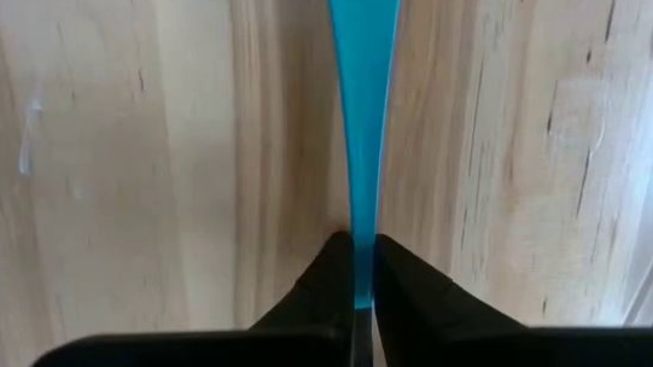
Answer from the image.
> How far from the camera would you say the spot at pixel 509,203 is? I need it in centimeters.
about 9.6 cm
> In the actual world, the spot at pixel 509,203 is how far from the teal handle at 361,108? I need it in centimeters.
about 4.7 cm
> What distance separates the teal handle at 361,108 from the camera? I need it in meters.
about 0.080 m
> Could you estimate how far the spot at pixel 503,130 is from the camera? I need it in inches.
about 3.6 in
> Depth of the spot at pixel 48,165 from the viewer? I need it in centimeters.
about 8.6 cm
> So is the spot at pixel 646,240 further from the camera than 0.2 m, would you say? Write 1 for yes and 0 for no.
0
